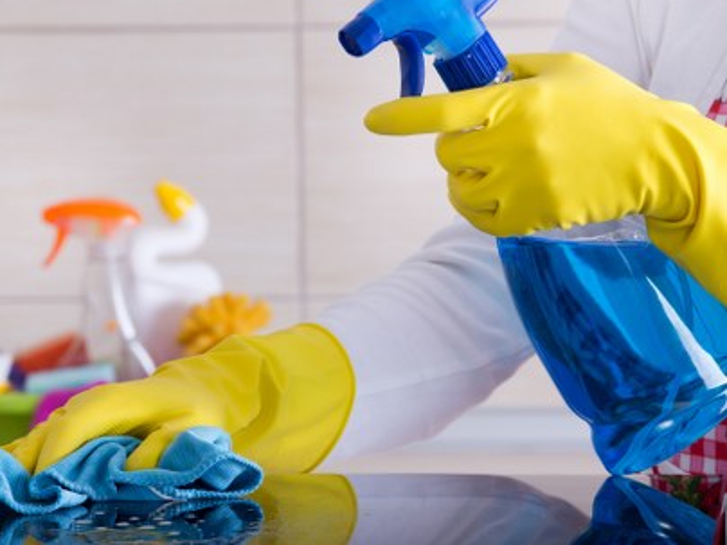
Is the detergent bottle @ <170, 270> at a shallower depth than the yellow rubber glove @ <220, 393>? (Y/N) N
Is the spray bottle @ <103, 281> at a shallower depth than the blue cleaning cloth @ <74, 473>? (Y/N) N
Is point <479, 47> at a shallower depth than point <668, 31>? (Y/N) Y
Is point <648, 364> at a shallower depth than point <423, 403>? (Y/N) Y
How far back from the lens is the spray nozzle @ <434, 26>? 1.23 meters
